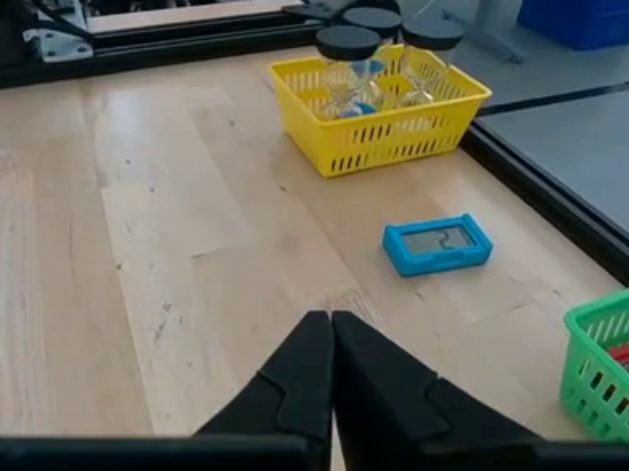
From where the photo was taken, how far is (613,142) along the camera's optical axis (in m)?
2.142

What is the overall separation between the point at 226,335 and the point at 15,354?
0.383 ft

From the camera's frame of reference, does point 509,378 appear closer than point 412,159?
Yes

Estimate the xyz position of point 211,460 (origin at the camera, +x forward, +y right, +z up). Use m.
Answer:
(0.035, -0.007, -0.015)

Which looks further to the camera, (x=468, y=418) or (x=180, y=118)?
(x=180, y=118)

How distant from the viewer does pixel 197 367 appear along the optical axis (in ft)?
0.921

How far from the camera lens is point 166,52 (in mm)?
565

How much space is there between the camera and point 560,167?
1.978 metres

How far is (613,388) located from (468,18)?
3.014m

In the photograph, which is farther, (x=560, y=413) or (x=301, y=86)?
(x=301, y=86)

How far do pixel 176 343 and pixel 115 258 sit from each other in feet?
0.279

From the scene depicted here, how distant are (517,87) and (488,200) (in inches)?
90.80

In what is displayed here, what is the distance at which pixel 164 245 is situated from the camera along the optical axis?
35.1 cm

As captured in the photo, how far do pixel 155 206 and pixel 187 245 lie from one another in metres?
0.052

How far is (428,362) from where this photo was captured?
0.293m

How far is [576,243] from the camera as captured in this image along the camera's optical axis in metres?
0.374

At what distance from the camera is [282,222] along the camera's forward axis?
376 millimetres

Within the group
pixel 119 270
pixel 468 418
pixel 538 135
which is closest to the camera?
pixel 468 418

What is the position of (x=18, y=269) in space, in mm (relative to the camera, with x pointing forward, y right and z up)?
(326, -192, -22)

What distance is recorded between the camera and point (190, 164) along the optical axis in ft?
1.397

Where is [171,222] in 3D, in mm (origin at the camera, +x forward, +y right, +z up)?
(369, -103, 9)

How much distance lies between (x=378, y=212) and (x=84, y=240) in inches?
8.26

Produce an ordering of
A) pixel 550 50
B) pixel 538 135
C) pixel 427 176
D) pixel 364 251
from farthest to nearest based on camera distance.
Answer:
1. pixel 550 50
2. pixel 538 135
3. pixel 427 176
4. pixel 364 251
